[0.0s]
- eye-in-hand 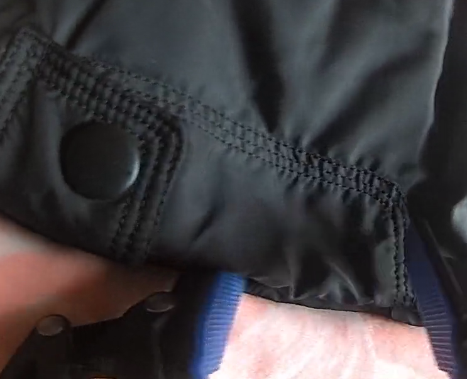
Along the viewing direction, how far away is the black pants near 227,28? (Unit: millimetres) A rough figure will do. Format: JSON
{"value_mm": 104}
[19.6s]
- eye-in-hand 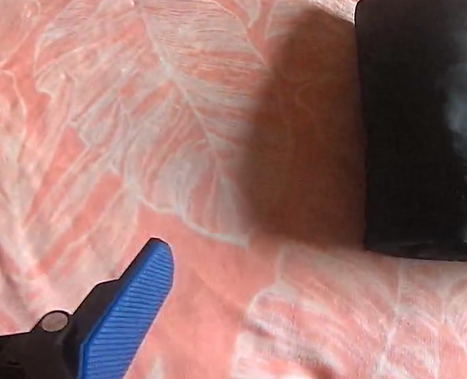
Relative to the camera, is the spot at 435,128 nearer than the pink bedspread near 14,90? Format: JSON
{"value": true}
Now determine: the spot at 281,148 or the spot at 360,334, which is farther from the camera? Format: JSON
{"value": "spot at 281,148"}
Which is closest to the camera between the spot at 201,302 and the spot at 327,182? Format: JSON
{"value": "spot at 201,302"}
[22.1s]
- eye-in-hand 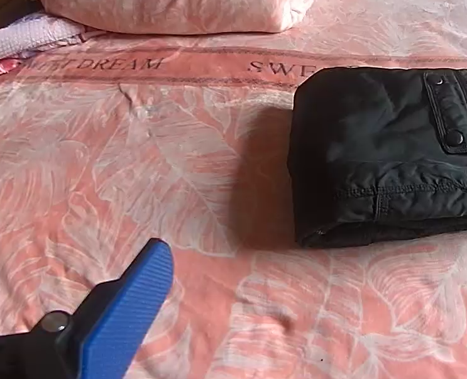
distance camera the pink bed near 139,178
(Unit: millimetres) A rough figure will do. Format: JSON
{"value_mm": 478}
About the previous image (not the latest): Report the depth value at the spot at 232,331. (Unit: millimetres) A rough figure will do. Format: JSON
{"value_mm": 196}
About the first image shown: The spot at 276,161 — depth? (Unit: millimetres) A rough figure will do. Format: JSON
{"value_mm": 107}
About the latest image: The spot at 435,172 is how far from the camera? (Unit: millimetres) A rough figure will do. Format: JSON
{"value_mm": 313}
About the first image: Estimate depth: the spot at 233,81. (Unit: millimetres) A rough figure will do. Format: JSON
{"value_mm": 104}
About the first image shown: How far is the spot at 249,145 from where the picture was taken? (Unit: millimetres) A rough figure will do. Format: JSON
{"value_mm": 105}
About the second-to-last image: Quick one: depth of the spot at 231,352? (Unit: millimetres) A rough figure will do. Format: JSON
{"value_mm": 190}
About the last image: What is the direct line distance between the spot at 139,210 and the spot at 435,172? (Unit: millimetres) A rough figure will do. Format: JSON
{"value_mm": 320}
